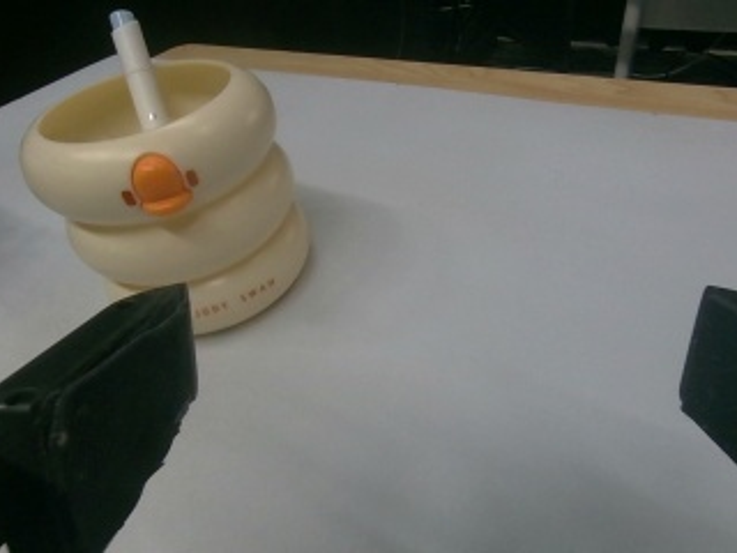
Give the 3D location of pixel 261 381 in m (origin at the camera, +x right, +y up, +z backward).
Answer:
(-0.045, -0.045, -0.215)

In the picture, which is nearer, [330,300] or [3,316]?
[330,300]

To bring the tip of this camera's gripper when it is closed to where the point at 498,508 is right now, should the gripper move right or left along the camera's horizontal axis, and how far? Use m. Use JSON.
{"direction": "right", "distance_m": 0.030}

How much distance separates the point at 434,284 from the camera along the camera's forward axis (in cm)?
24.2

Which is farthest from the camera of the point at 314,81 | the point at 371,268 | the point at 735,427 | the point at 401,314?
the point at 314,81

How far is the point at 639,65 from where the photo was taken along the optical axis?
162.6cm

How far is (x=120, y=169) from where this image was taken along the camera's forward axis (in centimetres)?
17.6

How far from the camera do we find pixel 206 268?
0.687ft

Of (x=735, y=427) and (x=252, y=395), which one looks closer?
(x=735, y=427)

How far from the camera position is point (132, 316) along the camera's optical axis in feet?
0.238

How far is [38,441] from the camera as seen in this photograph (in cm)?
5.4

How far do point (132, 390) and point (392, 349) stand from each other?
15.7cm

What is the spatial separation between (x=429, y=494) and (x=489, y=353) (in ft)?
0.209

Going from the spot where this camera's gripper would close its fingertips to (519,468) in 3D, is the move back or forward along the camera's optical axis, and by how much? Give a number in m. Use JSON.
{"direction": "forward", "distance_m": 0.058}

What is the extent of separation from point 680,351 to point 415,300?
11.1 cm

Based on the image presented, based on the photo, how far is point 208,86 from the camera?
237mm

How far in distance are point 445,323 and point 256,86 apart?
0.129 meters

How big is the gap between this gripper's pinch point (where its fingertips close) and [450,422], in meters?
0.092

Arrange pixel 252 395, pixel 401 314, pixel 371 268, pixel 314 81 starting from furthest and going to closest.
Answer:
pixel 314 81
pixel 371 268
pixel 401 314
pixel 252 395

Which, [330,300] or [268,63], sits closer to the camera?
[330,300]

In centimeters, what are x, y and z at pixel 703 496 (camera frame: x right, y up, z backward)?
(10.6, -7.0, -15.4)

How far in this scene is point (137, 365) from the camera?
68 millimetres

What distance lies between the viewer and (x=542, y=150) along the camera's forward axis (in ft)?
1.032

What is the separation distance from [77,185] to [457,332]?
158mm

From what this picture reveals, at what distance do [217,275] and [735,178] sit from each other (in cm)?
27.6

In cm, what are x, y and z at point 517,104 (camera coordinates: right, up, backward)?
(11.0, 12.7, -36.6)

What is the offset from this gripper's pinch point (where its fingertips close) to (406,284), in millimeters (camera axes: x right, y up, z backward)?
(6, 2, -133)
